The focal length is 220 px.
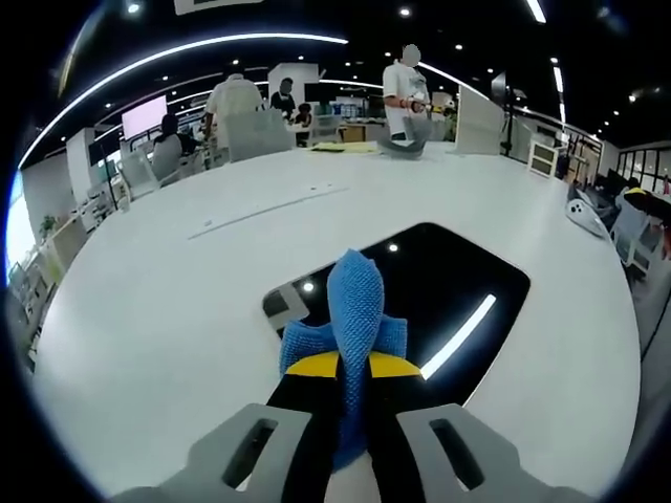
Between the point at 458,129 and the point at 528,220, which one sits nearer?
the point at 528,220

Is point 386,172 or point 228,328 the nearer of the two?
point 228,328

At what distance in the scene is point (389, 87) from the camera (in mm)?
1142

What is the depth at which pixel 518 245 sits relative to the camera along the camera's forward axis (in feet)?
0.793

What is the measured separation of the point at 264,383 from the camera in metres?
0.117

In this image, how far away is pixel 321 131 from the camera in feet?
8.569

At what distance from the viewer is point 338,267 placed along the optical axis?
0.136 meters

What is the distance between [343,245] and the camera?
0.793 feet

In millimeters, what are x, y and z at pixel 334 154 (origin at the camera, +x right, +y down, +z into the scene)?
(-44, -357, 714)

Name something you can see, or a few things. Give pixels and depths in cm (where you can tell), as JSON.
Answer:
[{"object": "blue cleaning cloth", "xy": [354, 314], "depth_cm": 10.9}, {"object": "white table", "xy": [189, 304], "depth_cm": 16.7}, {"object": "mirror", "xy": [440, 293]}]

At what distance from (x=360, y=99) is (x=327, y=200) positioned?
6.228m

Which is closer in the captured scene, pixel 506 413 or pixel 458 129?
pixel 506 413

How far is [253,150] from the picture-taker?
4.222 ft

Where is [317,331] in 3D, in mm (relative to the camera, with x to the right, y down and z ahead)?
(-16, 39, 111)

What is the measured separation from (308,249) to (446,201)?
0.855ft

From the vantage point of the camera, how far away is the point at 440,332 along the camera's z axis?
0.142 m

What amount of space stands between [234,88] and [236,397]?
7.153 ft

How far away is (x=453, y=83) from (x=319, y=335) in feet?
22.747
